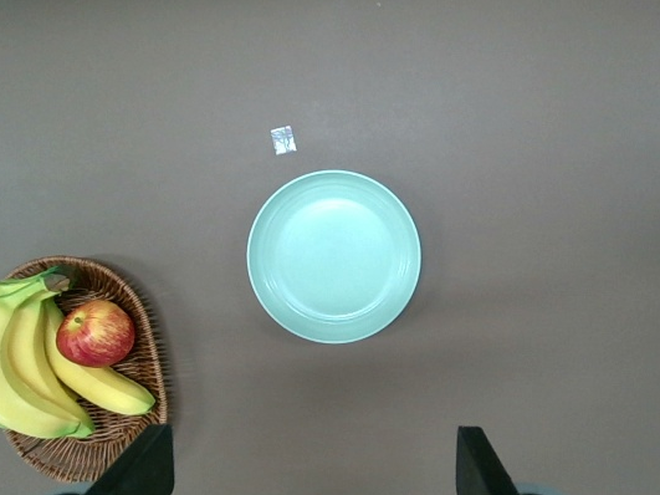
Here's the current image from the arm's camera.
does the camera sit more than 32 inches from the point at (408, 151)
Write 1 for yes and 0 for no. 0
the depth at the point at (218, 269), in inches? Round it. 23 inches
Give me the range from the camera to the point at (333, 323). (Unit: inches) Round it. 22 inches
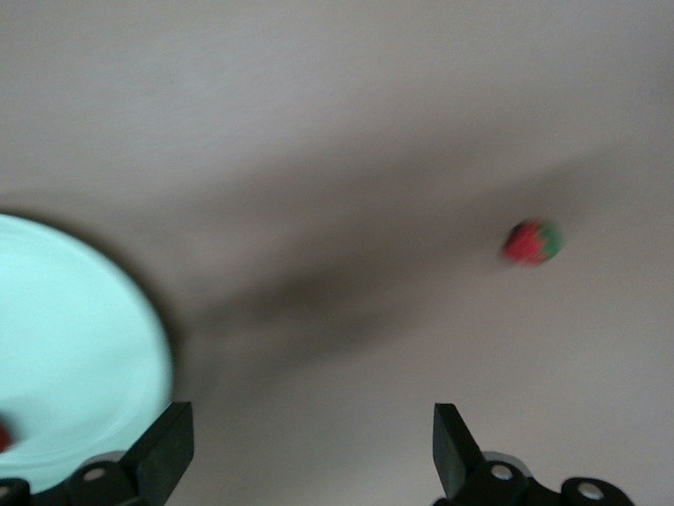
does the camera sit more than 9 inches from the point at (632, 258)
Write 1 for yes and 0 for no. 1
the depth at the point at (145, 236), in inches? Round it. 10 inches
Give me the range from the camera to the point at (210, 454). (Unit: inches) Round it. 12 inches
